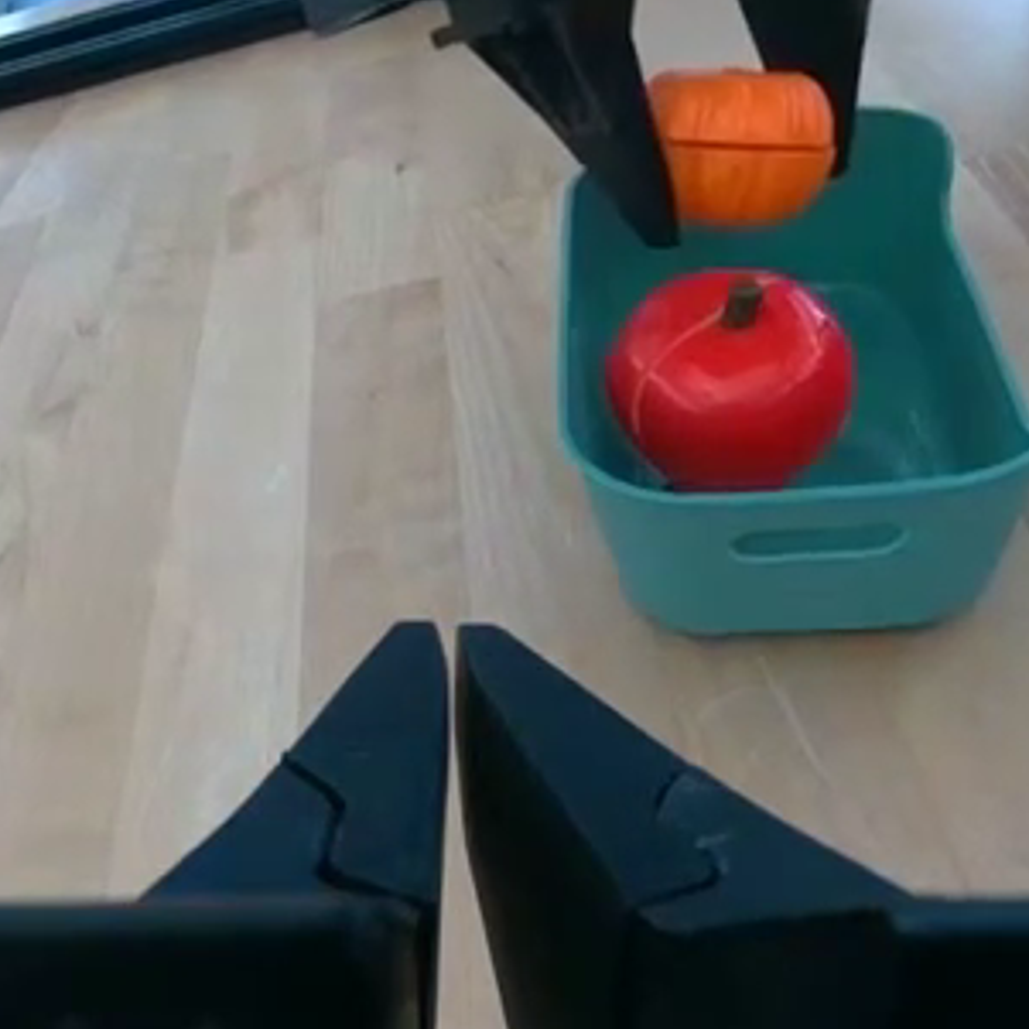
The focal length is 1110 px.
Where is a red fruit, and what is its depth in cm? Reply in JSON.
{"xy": [729, 364], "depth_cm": 25.5}
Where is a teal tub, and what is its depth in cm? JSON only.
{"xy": [866, 548], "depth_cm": 23.4}
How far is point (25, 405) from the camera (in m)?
0.415
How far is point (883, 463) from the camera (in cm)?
28.7
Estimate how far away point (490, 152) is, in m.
0.461
